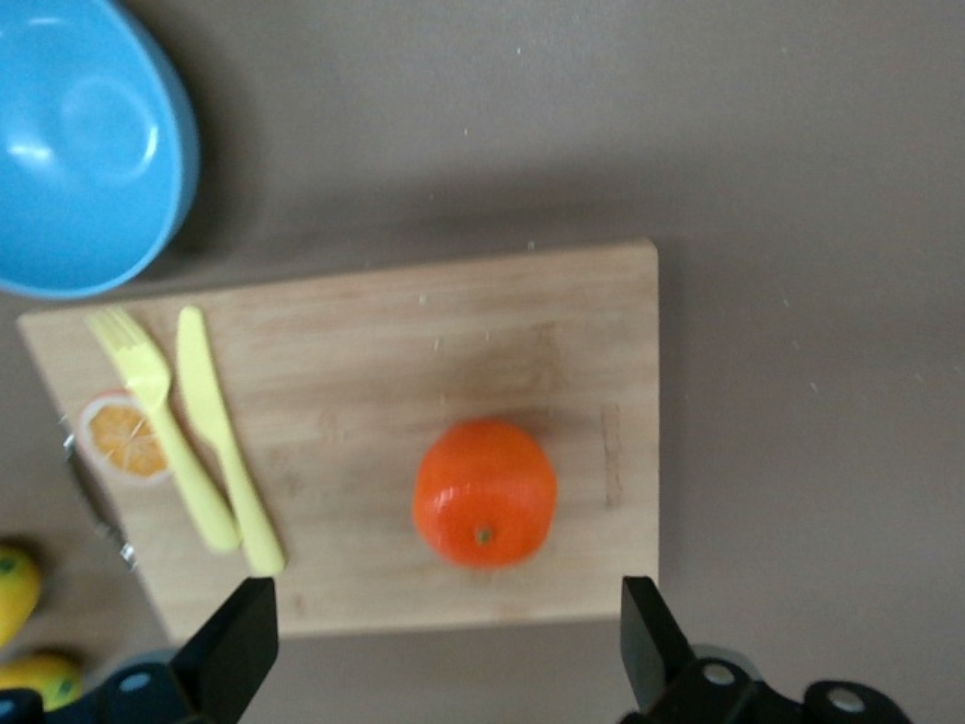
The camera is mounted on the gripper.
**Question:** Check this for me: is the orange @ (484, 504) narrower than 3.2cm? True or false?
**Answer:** false

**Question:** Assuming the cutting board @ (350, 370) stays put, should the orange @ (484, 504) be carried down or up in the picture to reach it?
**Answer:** up

